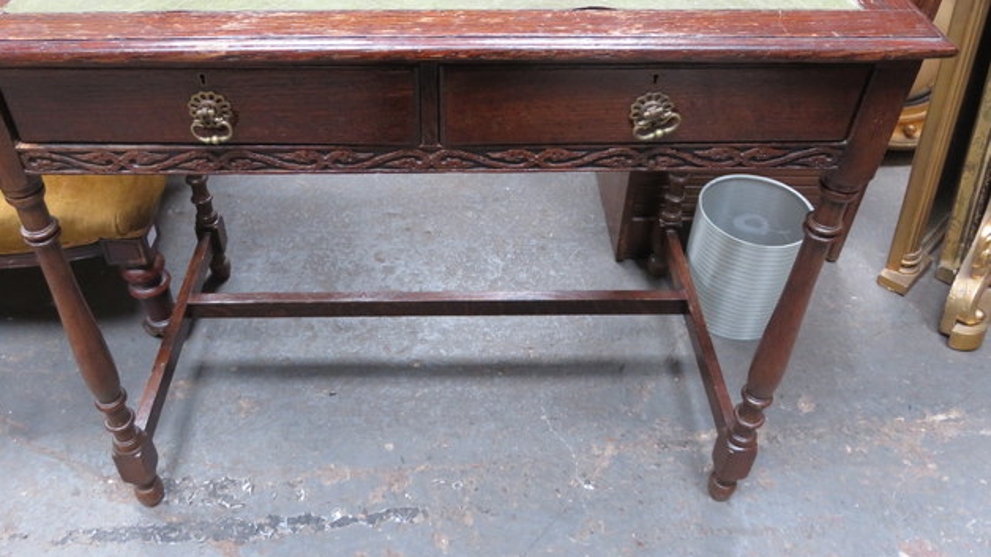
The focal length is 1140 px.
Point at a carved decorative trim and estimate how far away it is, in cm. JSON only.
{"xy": [412, 158], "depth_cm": 122.2}
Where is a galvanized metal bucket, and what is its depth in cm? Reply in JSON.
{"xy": [744, 251], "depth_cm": 169.6}
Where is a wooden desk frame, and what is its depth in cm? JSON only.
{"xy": [436, 90], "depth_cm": 116.9}
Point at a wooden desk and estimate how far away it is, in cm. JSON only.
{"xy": [426, 59], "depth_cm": 110.8}
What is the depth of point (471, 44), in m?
1.100
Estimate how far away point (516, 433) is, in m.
1.642
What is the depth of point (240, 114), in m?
1.189
